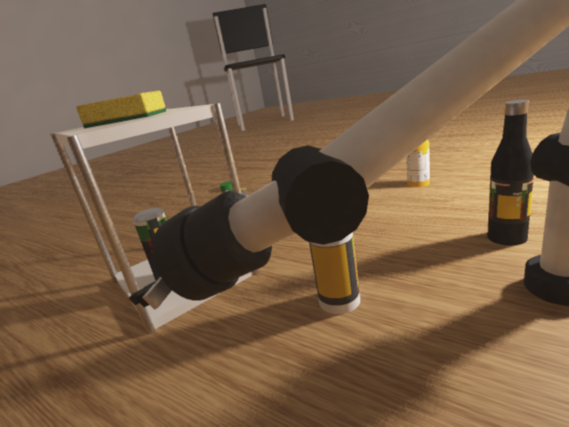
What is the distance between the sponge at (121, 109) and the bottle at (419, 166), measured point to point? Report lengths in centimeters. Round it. roughly 69 cm
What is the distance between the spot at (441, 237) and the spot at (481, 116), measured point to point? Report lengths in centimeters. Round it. roughly 118 cm
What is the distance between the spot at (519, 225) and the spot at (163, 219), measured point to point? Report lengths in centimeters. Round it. roughly 60 cm
